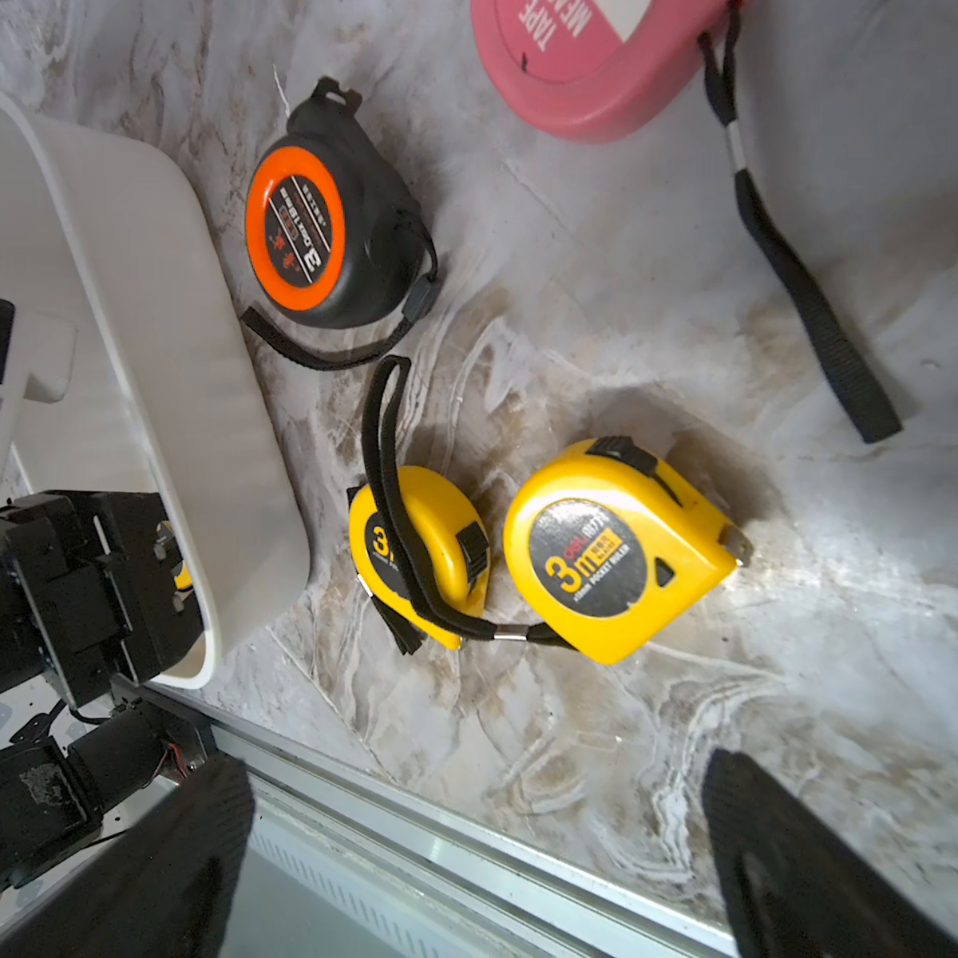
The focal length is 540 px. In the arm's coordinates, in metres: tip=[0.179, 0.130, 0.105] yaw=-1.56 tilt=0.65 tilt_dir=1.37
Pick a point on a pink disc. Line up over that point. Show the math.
Pink disc: pixel (588, 74)
Spot straight below the gripper: (633, 603)
Offset right in the picture ~ -0.023 m
Offset up in the picture ~ 0.118 m
Picture right, in the arm's axes = (cos(yaw), sin(yaw)) = (cos(-1.56), sin(-1.56)) = (0.011, -1.000)
Picture up, in the arm's axes = (-sin(yaw), cos(yaw)) = (1.000, 0.011)
Move = offset right * picture right + offset up * picture up = -0.023 * (0.011, -1.000) + 0.118 * (1.000, 0.011) = (0.118, 0.024) m
Target = tip + move = (0.179, 0.130) + (0.118, 0.024) = (0.297, 0.154) m
Length of the move = sqrt(0.118**2 + 0.024**2) = 0.120 m
Lined up to begin with (within 0.02 m)? 0.120 >= 0.02, so no
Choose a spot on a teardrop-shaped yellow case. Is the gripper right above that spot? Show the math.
Teardrop-shaped yellow case: pixel (603, 556)
Spot straight below the gripper: (633, 603)
Offset right in the picture ~ -0.009 m
Offset up in the picture ~ 0.011 m
Picture right, in the arm's axes = (cos(yaw), sin(yaw)) = (cos(-1.56), sin(-1.56)) = (0.011, -1.000)
Picture up, in the arm's axes = (-sin(yaw), cos(yaw)) = (1.000, 0.011)
Move = offset right * picture right + offset up * picture up = -0.009 * (0.011, -1.000) + 0.011 * (1.000, 0.011) = (0.011, 0.009) m
Target = tip + move = (0.179, 0.130) + (0.011, 0.009) = (0.190, 0.139) m
Length of the move = sqrt(0.011**2 + 0.009**2) = 0.014 m
Lined up (within 0.02 m)? 0.014 < 0.02, so yes
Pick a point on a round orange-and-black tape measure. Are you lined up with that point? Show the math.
Round orange-and-black tape measure: pixel (322, 232)
Spot straight below the gripper: (633, 603)
Offset right in the picture ~ -0.101 m
Offset up in the picture ~ 0.090 m
Picture right, in the arm's axes = (cos(yaw), sin(yaw)) = (cos(-1.56), sin(-1.56)) = (0.011, -1.000)
Picture up, in the arm's axes = (-sin(yaw), cos(yaw)) = (1.000, 0.011)
Move = offset right * picture right + offset up * picture up = -0.101 * (0.011, -1.000) + 0.090 * (1.000, 0.011) = (0.089, 0.102) m
Target = tip + move = (0.179, 0.130) + (0.089, 0.102) = (0.268, 0.232) m
Length of the move = sqrt(0.089**2 + 0.102**2) = 0.135 m
Lined up (within 0.02 m)? 0.135 >= 0.02, so no
